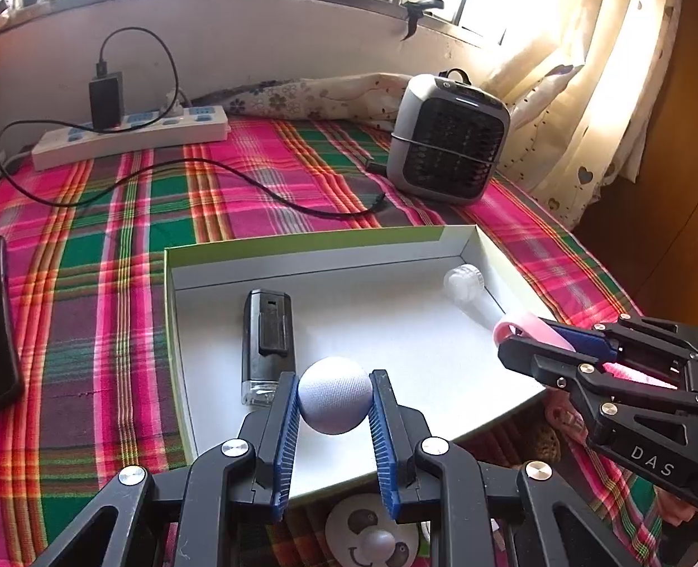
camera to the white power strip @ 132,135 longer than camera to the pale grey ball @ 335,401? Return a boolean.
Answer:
true
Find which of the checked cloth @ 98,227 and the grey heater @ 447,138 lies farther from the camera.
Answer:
the grey heater
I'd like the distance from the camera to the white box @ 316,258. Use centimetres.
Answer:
~23 cm
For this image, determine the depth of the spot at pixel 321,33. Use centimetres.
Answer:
~43 cm
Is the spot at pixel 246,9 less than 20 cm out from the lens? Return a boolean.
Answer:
false
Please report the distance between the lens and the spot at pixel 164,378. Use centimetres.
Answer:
~16 cm
